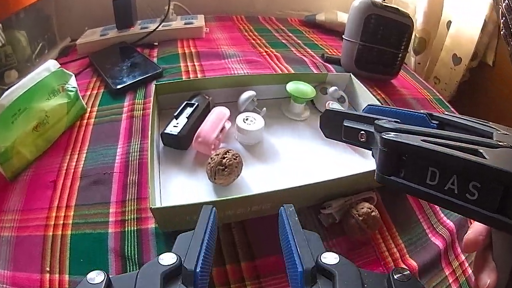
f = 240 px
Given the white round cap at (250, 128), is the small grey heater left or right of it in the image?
Right.
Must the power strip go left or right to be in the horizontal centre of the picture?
Right.
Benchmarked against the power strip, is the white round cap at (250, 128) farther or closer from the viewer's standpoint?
Closer.
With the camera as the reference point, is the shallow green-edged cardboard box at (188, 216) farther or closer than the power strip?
Closer.
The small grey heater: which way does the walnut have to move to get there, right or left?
Right.
